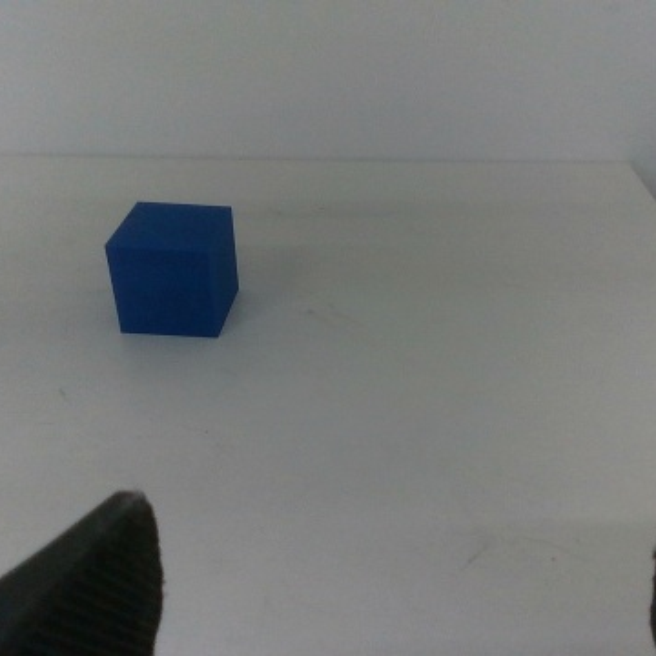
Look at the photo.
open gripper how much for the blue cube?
Approximately 6.6cm.
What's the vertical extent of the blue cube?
Approximately 5.5cm.
